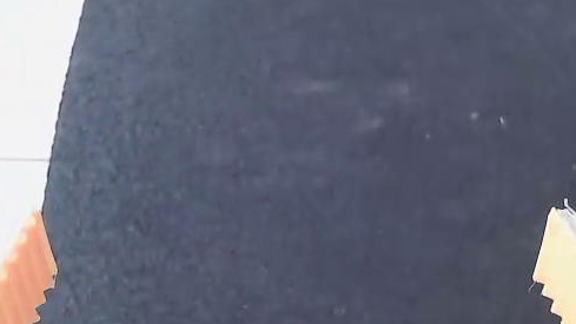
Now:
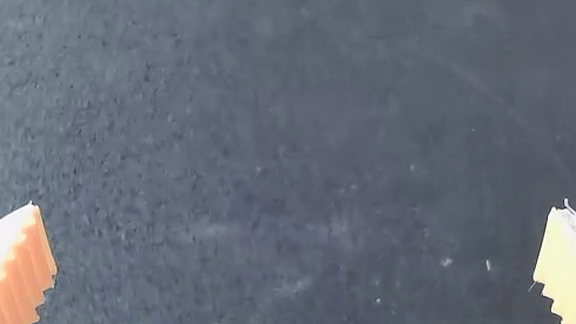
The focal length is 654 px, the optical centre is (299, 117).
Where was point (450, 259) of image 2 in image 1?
[477, 113]
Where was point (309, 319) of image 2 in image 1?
[382, 148]
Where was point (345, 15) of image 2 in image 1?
out of view
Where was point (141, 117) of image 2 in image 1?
[264, 16]
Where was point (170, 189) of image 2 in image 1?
[285, 62]
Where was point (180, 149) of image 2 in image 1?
[293, 37]
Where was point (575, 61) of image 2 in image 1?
[563, 0]
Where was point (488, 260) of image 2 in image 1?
[503, 118]
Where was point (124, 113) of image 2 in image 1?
[251, 13]
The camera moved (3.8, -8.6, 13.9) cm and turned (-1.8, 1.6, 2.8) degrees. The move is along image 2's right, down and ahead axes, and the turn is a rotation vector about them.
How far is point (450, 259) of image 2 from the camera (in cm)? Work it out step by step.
Match in image 1: (477, 113)
Lens distortion: too large to triangulate
Estimated depth: about 28.6 cm
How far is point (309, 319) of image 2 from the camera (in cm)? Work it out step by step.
Match in image 1: (382, 148)
Lens distortion: too large to triangulate
Estimated depth: about 27.7 cm
